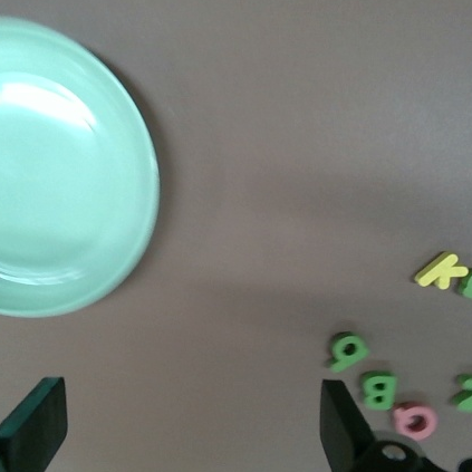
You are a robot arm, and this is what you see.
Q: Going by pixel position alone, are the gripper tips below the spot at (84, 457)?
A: No
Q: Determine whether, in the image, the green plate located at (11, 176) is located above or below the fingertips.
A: Above
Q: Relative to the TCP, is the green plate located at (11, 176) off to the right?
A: No
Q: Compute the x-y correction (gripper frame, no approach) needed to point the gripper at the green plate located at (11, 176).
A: Left by 14 cm, up by 9 cm
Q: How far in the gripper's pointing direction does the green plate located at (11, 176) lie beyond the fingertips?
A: 16 cm
